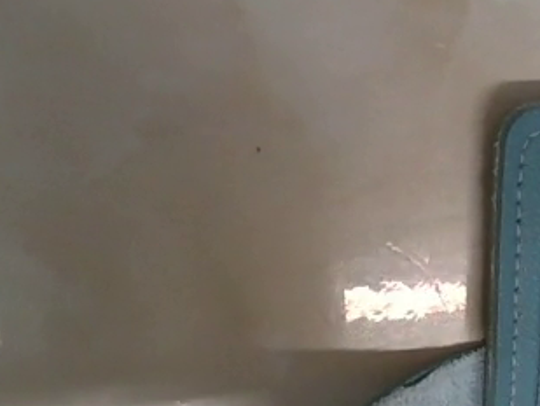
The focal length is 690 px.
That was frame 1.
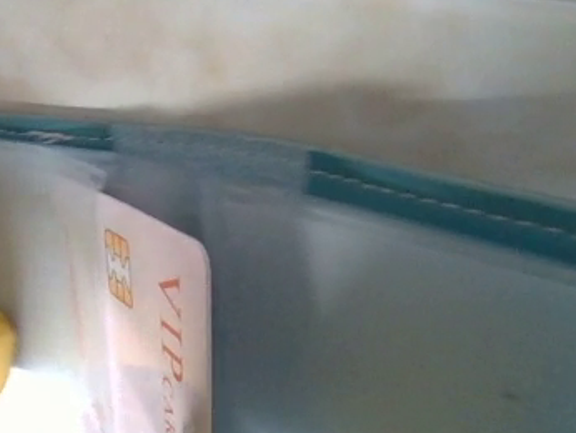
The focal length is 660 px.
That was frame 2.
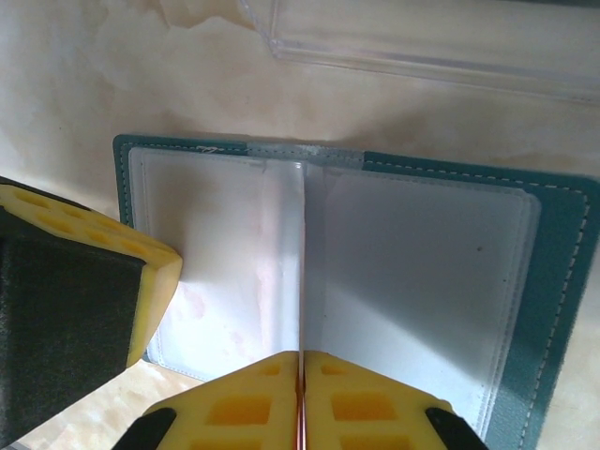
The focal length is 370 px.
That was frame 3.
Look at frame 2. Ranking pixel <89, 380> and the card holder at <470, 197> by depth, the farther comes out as pixel <89, 380>.
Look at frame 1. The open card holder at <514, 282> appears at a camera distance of 4.2 inches.
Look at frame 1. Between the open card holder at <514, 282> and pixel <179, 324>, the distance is 2.1 inches.
